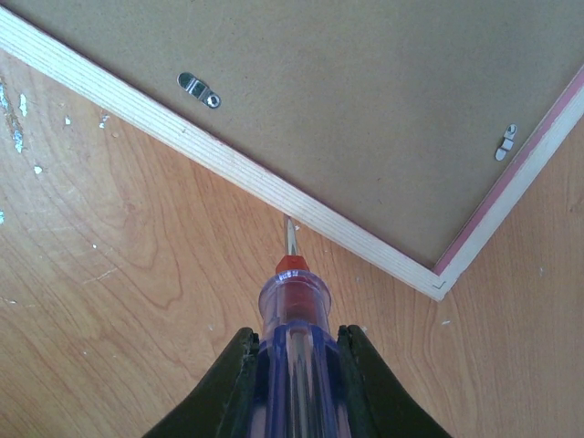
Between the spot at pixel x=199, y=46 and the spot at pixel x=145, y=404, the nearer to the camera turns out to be the spot at pixel x=199, y=46.
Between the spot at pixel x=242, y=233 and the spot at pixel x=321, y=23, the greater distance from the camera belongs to the spot at pixel x=242, y=233.
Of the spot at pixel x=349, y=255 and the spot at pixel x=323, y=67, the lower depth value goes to the spot at pixel x=323, y=67.
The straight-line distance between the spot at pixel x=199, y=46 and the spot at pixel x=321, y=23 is 6.5 centimeters.
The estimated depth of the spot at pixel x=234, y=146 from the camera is 19.8 centimeters.
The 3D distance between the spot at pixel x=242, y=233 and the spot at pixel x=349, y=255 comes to 7.3 centimeters.
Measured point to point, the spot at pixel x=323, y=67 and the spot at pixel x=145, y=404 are 24.3 centimeters apart.
